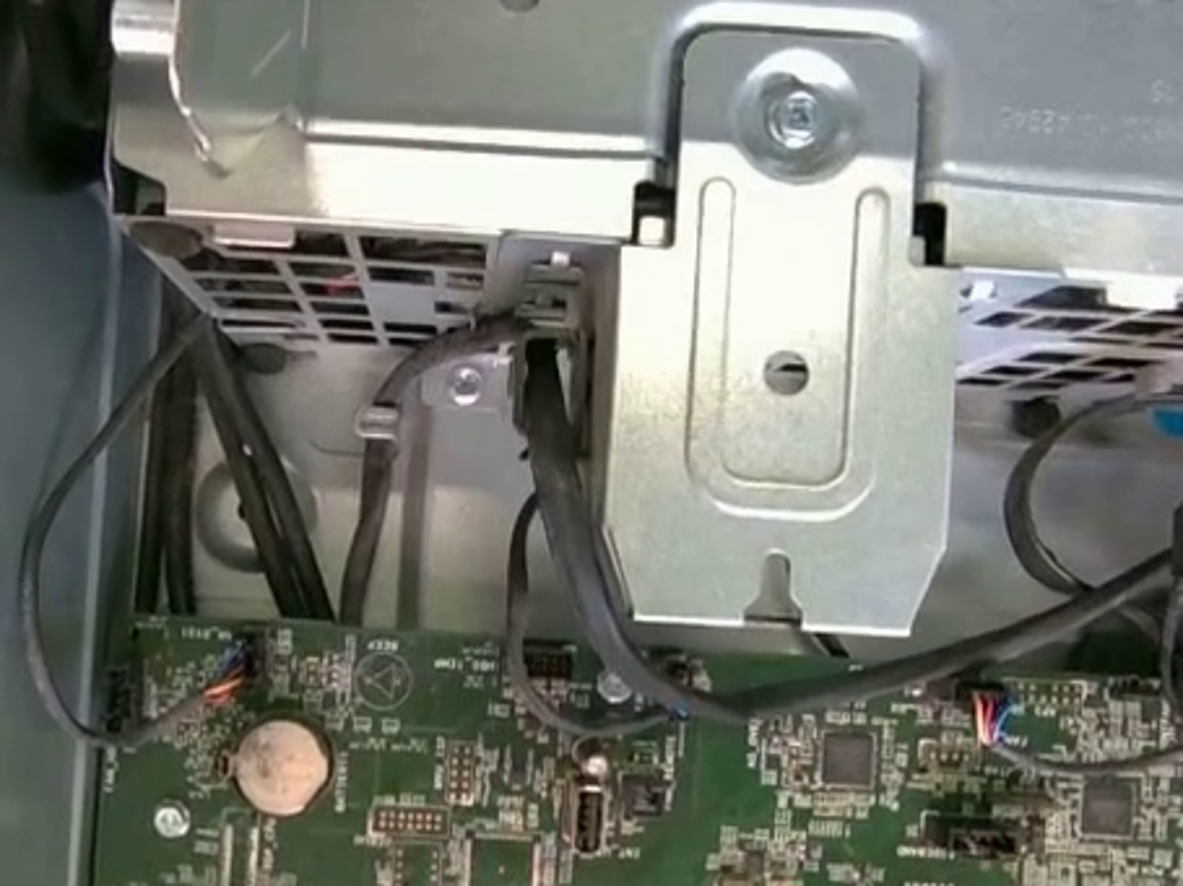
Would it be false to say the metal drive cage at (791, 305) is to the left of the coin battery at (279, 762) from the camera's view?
yes
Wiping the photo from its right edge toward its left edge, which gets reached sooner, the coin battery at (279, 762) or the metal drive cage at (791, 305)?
the metal drive cage
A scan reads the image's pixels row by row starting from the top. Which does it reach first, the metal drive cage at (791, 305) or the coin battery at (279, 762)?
the metal drive cage
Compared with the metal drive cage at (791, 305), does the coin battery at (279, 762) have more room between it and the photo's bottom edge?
no
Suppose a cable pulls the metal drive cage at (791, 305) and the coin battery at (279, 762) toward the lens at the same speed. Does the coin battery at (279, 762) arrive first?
no
